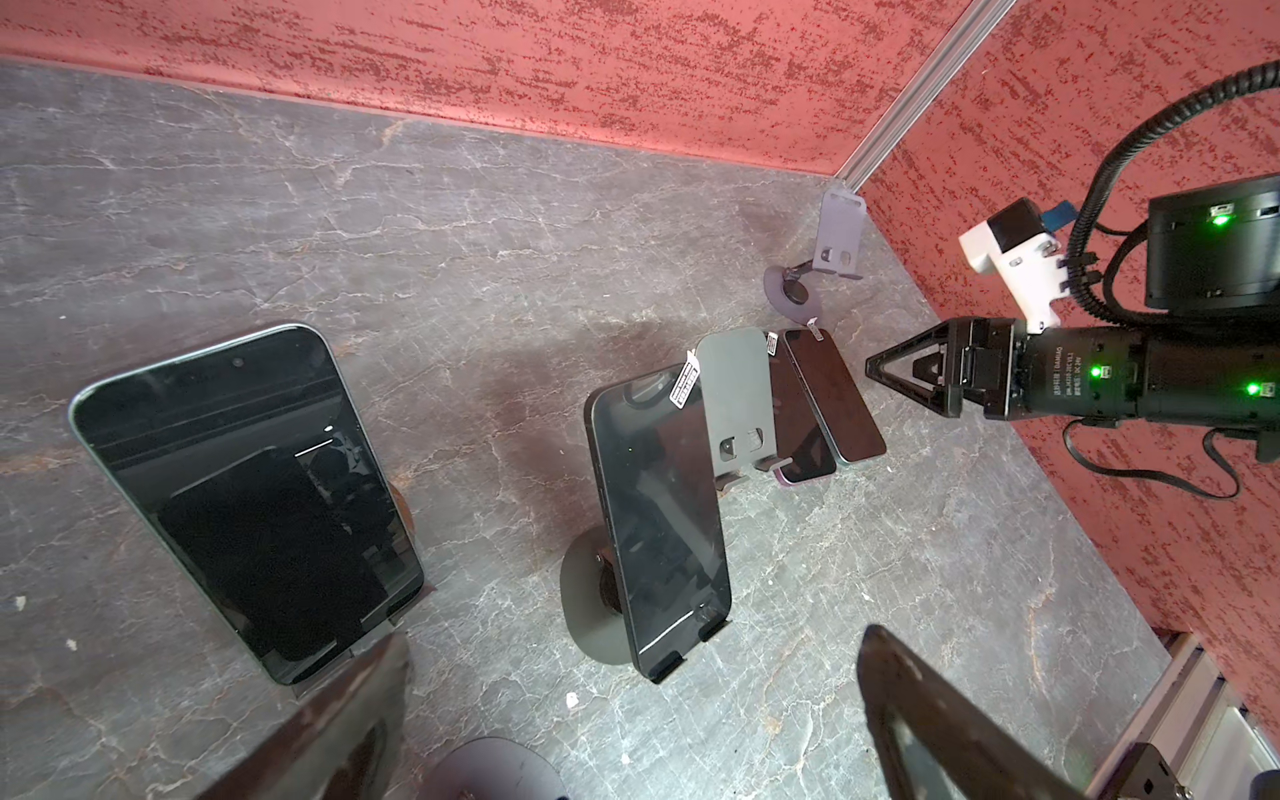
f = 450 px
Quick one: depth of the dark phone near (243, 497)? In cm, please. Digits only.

17.0

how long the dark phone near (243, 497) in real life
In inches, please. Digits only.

5.7

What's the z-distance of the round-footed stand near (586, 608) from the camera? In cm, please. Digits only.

29.1

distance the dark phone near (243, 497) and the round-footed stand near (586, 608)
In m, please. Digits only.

0.191

